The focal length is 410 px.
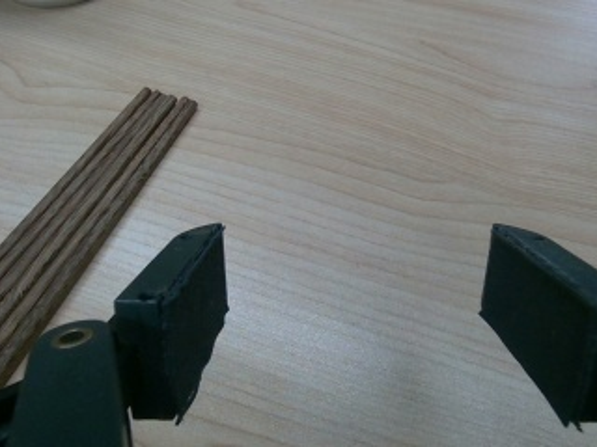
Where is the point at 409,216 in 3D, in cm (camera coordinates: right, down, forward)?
(4.7, -0.3, 17.0)

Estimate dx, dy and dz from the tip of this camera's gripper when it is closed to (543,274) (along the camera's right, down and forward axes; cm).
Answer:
(3.2, 0.3, -3.8)

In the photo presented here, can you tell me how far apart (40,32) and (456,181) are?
0.249 meters

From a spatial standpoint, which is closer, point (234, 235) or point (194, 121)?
point (234, 235)

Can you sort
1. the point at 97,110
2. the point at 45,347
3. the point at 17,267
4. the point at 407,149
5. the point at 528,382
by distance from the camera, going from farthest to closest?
the point at 97,110
the point at 407,149
the point at 17,267
the point at 528,382
the point at 45,347

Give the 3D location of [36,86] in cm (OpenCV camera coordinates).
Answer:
(-13.8, -7.3, 22.0)

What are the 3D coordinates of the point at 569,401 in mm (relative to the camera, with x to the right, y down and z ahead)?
(47, 31, 68)

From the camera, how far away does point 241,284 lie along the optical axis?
0.518 ft

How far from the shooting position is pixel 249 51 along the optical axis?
22.9cm

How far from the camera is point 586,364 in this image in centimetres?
6.5

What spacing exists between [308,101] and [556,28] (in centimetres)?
16.0

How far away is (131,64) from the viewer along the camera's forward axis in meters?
0.227

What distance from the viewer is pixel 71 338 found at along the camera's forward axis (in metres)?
0.067

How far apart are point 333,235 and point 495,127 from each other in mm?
101

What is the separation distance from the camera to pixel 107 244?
0.554ft

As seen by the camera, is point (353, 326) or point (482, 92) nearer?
point (353, 326)

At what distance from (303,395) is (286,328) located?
24 millimetres

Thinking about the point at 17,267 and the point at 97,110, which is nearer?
the point at 17,267

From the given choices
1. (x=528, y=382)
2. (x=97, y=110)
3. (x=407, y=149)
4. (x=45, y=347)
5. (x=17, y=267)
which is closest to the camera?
(x=45, y=347)

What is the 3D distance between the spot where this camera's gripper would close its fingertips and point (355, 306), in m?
0.047

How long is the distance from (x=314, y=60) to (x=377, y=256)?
0.403 feet

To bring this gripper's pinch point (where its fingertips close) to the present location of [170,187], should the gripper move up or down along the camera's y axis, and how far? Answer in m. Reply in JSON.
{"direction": "up", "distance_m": 0.023}

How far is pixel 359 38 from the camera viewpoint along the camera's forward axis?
0.232 metres

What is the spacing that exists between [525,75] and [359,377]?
0.602 feet

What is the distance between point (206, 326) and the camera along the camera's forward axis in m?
0.085

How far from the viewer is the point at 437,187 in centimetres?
17.7

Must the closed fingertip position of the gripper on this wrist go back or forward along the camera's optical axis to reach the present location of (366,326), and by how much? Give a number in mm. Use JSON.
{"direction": "forward", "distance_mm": 35}
